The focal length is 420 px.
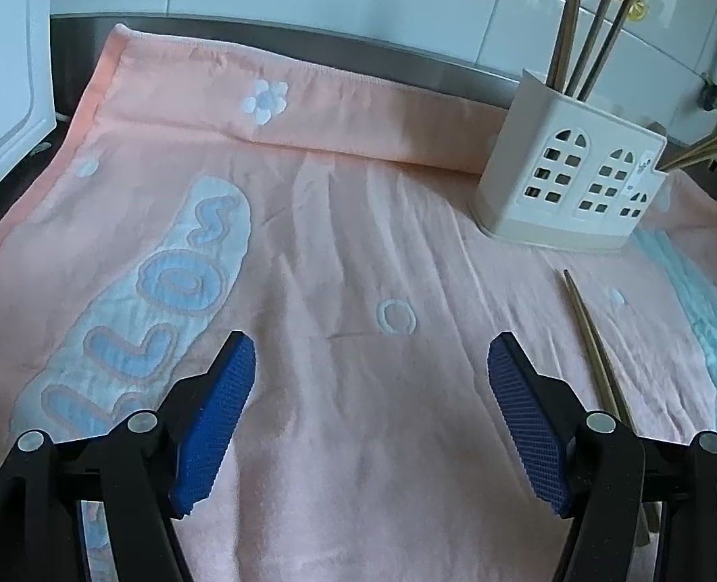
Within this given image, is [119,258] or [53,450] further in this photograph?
[119,258]

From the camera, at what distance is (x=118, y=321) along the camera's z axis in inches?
8.39

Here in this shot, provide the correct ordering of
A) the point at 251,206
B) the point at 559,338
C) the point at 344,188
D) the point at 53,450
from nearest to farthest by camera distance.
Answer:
the point at 53,450, the point at 559,338, the point at 251,206, the point at 344,188

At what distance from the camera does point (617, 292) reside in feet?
1.116

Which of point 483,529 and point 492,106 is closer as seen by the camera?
point 483,529

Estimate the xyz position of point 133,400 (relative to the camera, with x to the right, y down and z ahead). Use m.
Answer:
(-0.113, 0.059, 0.184)

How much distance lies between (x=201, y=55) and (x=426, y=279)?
0.277 metres

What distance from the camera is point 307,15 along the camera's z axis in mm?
336

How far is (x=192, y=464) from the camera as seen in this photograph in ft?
0.242

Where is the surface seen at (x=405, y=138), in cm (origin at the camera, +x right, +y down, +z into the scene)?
(4.5, -14.8, 38.4)

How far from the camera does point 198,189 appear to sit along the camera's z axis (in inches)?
12.29

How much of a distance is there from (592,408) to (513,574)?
0.420ft

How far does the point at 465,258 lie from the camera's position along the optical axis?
12.76 inches

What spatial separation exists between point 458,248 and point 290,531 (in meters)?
0.247

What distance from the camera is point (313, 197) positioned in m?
0.335

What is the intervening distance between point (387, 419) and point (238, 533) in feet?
0.316

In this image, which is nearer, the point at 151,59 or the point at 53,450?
the point at 53,450

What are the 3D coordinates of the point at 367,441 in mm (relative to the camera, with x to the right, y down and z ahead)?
(4, 76, 200)

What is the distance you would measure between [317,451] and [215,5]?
1.281 ft

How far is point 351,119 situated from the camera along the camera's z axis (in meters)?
0.373

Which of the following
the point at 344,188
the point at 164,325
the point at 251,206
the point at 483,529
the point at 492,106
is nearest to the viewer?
the point at 483,529

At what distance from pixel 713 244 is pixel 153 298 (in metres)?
0.716

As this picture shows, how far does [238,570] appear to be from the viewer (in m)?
0.140
